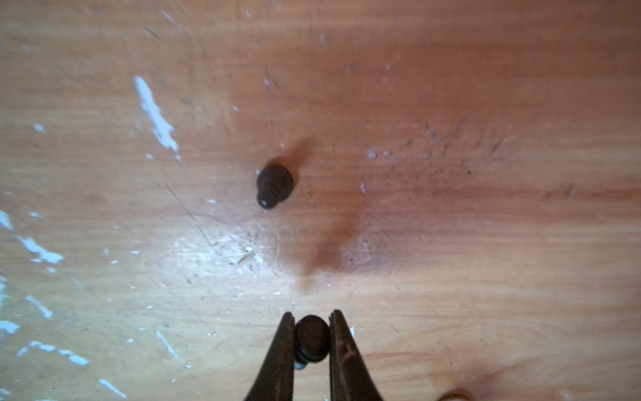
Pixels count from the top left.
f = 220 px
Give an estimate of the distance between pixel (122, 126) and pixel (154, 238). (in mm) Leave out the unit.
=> 48
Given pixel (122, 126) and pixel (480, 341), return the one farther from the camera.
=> pixel (480, 341)
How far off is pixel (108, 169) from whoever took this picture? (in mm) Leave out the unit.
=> 98
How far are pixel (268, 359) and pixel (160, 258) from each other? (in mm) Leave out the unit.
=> 77
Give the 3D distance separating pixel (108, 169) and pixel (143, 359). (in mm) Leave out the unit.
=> 104
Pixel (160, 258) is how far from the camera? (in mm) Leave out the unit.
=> 112
